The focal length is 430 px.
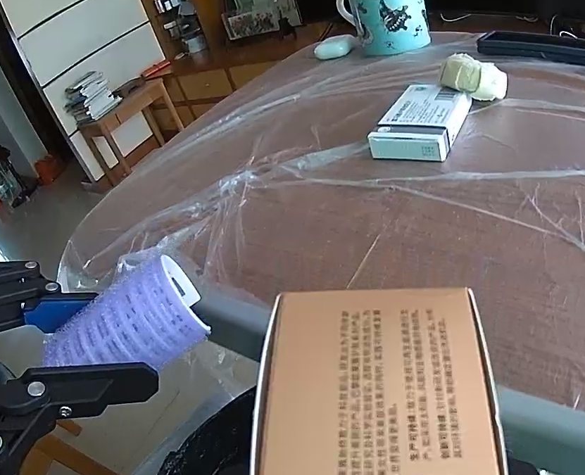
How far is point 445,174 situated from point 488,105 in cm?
10.3

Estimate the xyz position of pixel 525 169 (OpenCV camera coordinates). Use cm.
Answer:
(13.6, -4.6, 23.1)

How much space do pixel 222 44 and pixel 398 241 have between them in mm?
2579

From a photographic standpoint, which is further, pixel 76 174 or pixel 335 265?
pixel 76 174

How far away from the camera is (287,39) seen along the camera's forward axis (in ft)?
6.515

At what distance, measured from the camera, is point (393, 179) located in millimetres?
261

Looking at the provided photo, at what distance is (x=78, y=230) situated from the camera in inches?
15.47

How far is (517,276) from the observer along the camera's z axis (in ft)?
0.579

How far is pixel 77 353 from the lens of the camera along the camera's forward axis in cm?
15.4

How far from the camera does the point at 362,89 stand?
0.394 m

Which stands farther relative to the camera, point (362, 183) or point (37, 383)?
point (362, 183)

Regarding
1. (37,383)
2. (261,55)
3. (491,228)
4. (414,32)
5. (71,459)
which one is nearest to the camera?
(37,383)

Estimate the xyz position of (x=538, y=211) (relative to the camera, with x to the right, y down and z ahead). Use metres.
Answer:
(0.127, -0.018, 0.202)

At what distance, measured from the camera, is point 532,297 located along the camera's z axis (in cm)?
16.5

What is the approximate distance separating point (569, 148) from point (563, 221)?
0.077 metres

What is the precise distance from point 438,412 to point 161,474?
266mm

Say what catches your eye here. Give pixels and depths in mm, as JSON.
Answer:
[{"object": "trash bin", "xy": [190, 471], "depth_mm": 278}]

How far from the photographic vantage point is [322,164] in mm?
302
